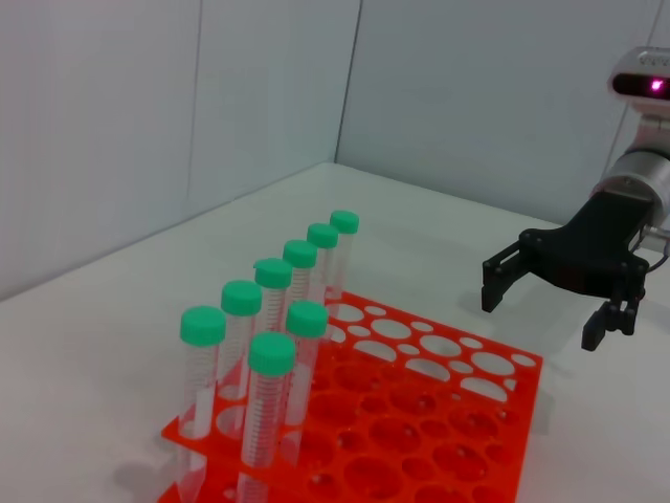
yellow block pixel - can't see any yellow block
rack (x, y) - 529,367
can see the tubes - yes
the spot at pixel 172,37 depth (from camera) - 0.581 m
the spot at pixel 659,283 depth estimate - 0.765 m
